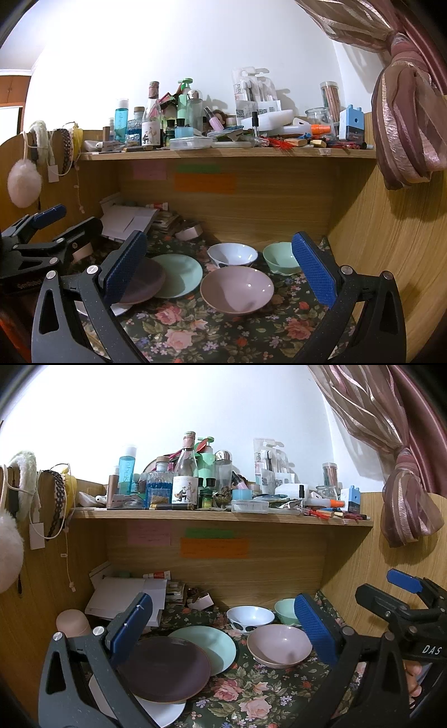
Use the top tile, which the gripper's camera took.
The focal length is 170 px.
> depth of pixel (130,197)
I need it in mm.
631 millimetres
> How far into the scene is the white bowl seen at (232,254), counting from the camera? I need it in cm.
52.2 centimetres
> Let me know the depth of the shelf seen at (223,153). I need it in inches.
11.6 inches
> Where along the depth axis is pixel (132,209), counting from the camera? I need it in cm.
51.6 centimetres
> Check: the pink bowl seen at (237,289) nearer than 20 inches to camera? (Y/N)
Y
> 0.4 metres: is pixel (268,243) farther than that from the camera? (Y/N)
Y
